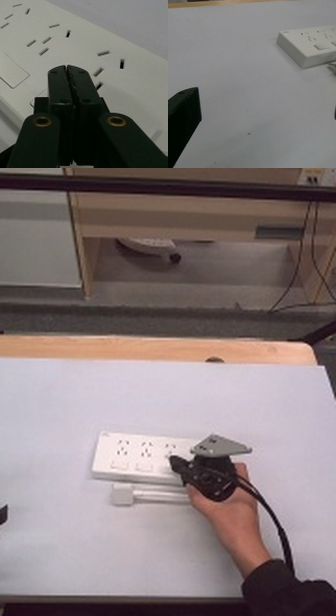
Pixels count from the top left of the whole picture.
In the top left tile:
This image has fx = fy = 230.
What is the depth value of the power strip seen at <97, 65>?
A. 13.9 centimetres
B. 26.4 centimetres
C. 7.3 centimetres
A.
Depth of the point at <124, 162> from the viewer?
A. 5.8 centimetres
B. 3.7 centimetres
A.
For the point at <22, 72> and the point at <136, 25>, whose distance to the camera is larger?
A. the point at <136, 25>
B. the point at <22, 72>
A.
